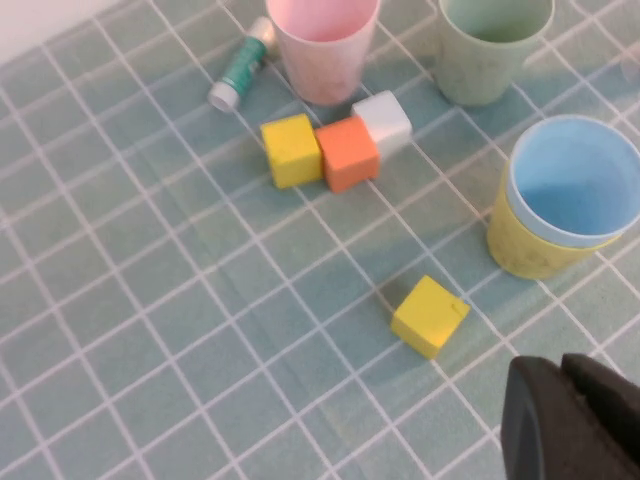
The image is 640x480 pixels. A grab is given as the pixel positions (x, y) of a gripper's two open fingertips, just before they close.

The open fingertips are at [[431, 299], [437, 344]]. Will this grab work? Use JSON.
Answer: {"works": false, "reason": "too_narrow"}

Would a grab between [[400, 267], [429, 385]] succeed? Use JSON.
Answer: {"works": true}

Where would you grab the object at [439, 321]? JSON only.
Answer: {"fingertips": [[390, 296], [462, 349]]}

